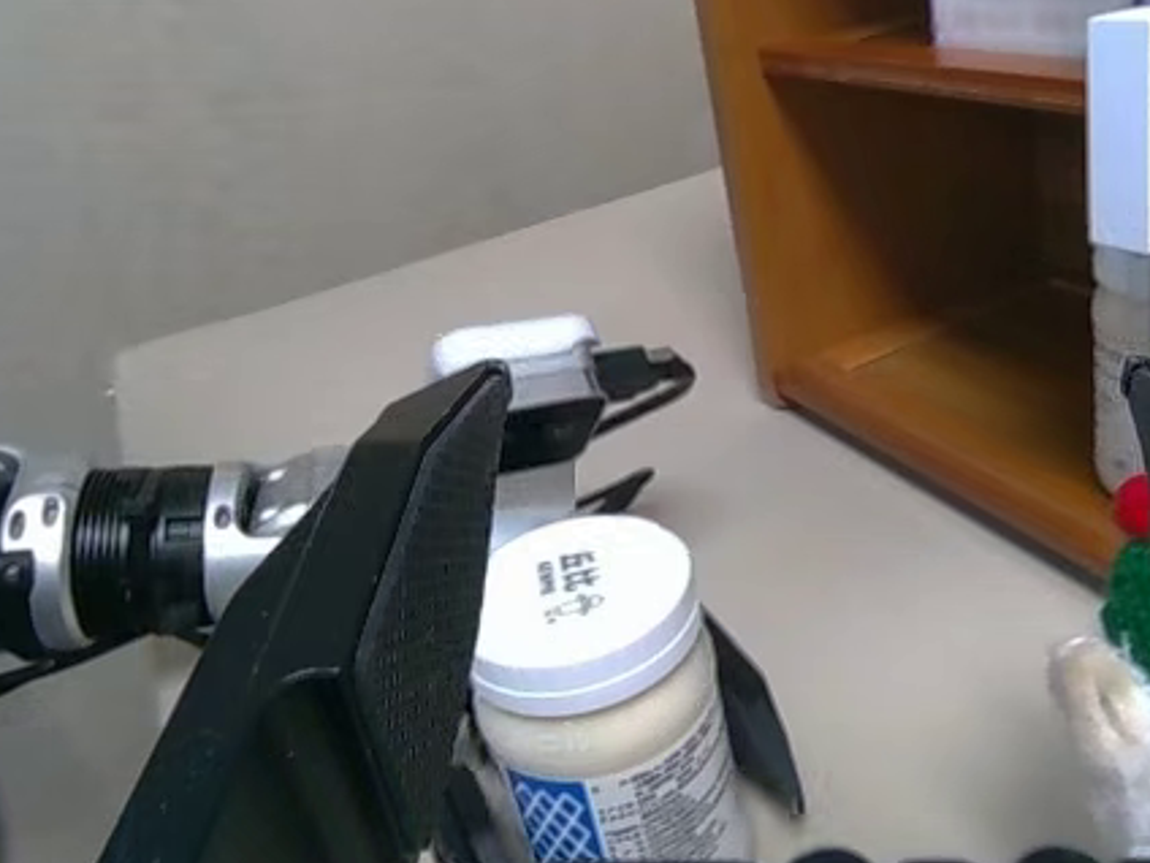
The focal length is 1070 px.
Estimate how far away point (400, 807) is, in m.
0.074
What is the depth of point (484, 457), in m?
0.102
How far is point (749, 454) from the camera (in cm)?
47.6
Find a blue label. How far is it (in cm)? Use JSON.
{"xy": [562, 826], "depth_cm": 24.8}
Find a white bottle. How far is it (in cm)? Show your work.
Location: (598, 701)
Endpoints: (477, 726), (714, 678)
Size in the image = sqrt((714 - 477)^2 + (726 - 678)^2) = 242 px
Actual size ≈ 5.7 cm
Depth = focal length * actual size / size in the image = 1070 * 5.7 / 242 = 25.2 cm
